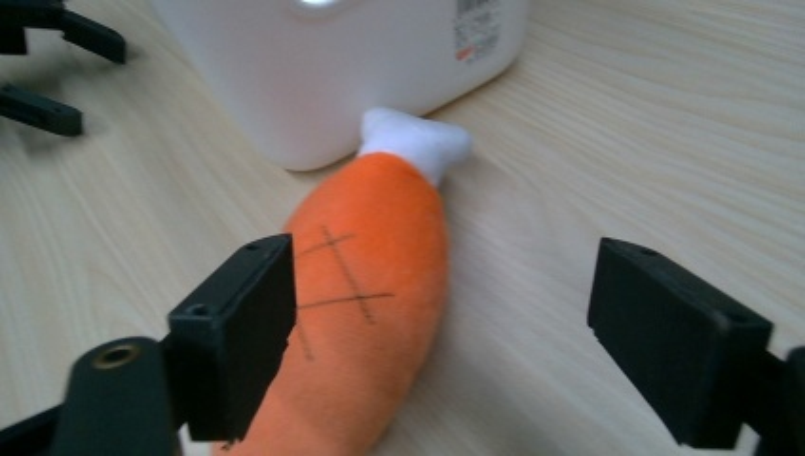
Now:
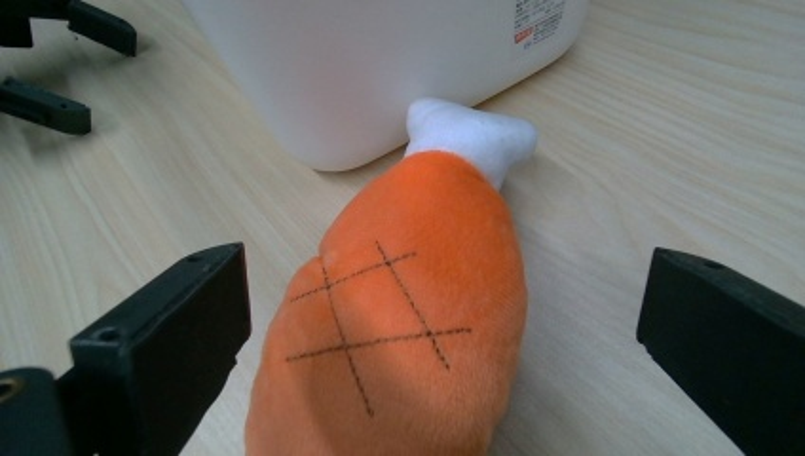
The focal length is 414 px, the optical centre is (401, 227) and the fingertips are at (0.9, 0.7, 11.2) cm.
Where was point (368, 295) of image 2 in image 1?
[313, 268]
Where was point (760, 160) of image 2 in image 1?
[662, 162]
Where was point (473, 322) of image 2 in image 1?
[396, 288]
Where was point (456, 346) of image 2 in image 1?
[380, 307]
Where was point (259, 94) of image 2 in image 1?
[231, 102]
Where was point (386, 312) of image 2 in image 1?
[326, 281]
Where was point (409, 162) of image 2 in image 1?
[358, 162]
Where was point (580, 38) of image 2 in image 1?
[522, 54]
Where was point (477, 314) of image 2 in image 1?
[399, 283]
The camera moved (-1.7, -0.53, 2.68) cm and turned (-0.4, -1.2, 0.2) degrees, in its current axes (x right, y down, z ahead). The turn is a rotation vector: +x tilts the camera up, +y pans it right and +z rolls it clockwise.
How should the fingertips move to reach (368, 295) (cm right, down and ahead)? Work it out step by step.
Same point in image 1: (313, 268)
Lens distortion: small
Without the rotation = (313, 268) rotated by (0.4, 1.2, -0.2) degrees = (322, 265)
Shift in x = 322 - 368 = -46 px
Pixels from centre = 322 - 401 = -79 px
Depth = (focal length × move right - pixels from centre × move ahead) / shift = (414 × (-1.7) - (-79) × 2.68) / (-46) = (-703.8 - (-211.72)) / (-46) = -492.08 / (-46) = 10.7 cm
Right of the camera = (x - centre x) × depth / focal length = (368 - 401) × 10.7 / 414 = -0.9 cm
Down from the camera = (y - centre y) × depth / focal length = (295 - 227) × 10.7 / 414 = 1.8 cm
From the fingertips = (right, down, depth) - fingertips = (-0.9, 1.8, 10.7) - (0.9, 0.7, 11.2) = (-1.8, 1.1, -0.5) cm
Between the fingers? yes
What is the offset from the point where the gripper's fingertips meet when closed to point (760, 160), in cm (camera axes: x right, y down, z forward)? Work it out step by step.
Same point in image 1: (662, 162)
Lens distortion: small
Without the rotation = (662, 162) rotated by (0.4, 1.2, -0.2) degrees = (674, 157)
Shift in x = 674 - 760 = -86 px
Pixels from centre = 674 - 401 = 273 px
Depth = (focal length × move right - pixels from centre × move ahead) / shift = (414 × (-1.7) - 273 × 2.68) / (-86) = (-703.8 - 731.64) / (-86) = -1435.44 / (-86) = 16.7 cm
Right of the camera = (x - centre x) × depth / focal length = (760 - 401) × 16.7 / 414 = 14.5 cm
Down from the camera = (y - centre y) × depth / focal length = (160 - 227) × 16.7 / 414 = -2.7 cm
From the fingertips = (right, down, depth) - fingertips = (14.5, -2.7, 16.7) - (0.9, 0.7, 11.2) = (13.6, -3.4, 5.5) cm
Between the fingers? no
